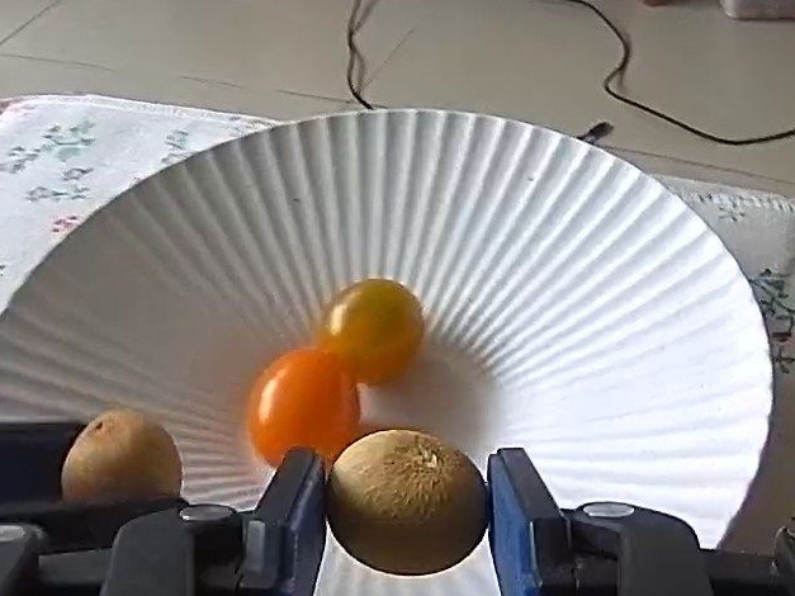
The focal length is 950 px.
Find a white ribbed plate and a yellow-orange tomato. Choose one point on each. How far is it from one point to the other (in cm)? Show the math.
White ribbed plate: pixel (591, 326), depth ≈ 25.4 cm
Yellow-orange tomato: pixel (373, 326), depth ≈ 25.4 cm
Offset in the image plane ≈ 5.9 cm
Depth offset = 25.4 − 25.4 = 0.0 cm
Total distance = √(offset in the image plane² + depth offset²) = √(5.9² + 0.0²) = 5.9 cm
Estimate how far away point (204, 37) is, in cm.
115.6
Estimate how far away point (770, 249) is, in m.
0.29
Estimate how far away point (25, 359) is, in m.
0.24
